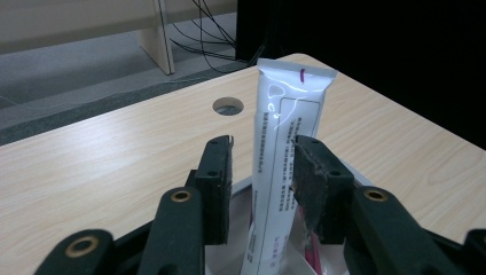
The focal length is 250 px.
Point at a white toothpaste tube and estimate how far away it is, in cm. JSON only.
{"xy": [294, 83], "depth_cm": 12.6}
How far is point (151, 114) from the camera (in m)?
0.38
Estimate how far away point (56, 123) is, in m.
1.31
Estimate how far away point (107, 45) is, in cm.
201.2
